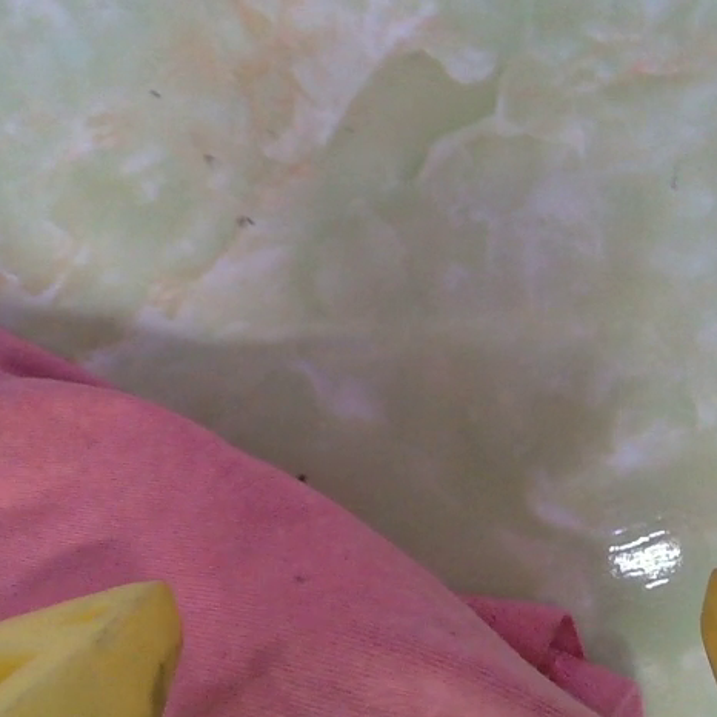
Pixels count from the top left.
> is the cloth seen at (74, 488) on the gripper's right side
(yes/no)
no
> what's the forward distance to the cloth seen at (74, 488) from the fingertips along the gripper's axis
In millimetres, please. Just the number.
53
